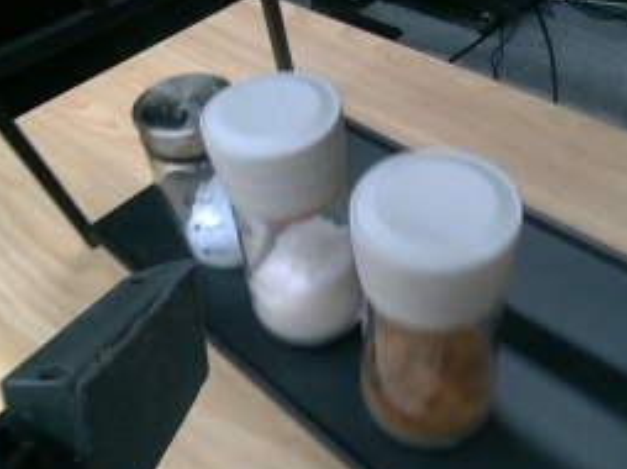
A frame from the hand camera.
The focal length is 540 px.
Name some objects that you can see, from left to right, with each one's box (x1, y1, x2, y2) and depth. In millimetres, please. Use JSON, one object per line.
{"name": "glass salt shaker", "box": [131, 74, 242, 269], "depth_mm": 262}
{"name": "glass salt shaker", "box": [202, 72, 363, 346], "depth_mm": 196}
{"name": "glass salt shaker", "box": [351, 151, 523, 447], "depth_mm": 169}

